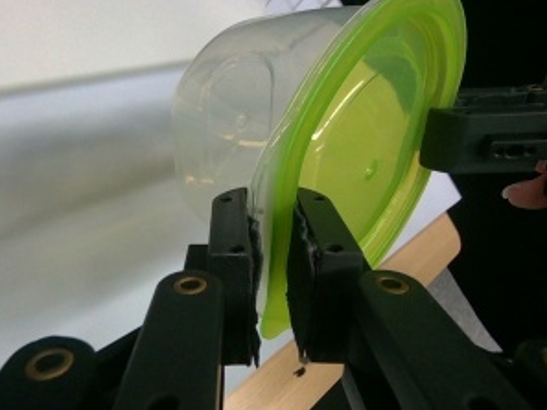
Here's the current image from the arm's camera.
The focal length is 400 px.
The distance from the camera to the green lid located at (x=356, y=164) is 0.154 meters.
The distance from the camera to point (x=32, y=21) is 0.234 meters.
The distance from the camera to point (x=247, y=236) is 0.084 meters.
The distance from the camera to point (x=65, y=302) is 0.200 meters.
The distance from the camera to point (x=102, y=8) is 0.271 meters.
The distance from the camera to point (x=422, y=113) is 0.159 meters.
